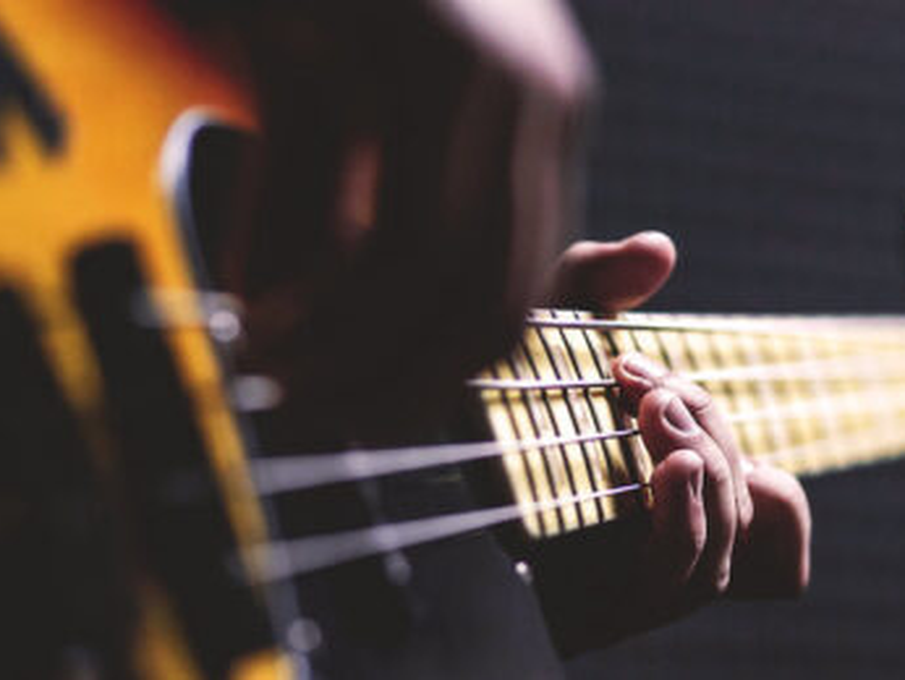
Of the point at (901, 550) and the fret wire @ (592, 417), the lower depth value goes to the fret wire @ (592, 417).
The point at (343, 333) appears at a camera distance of 339 millimeters.
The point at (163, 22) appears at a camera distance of 325 millimeters.
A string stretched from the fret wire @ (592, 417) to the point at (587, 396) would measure 5 millimeters.
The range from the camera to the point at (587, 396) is 477 millimeters.
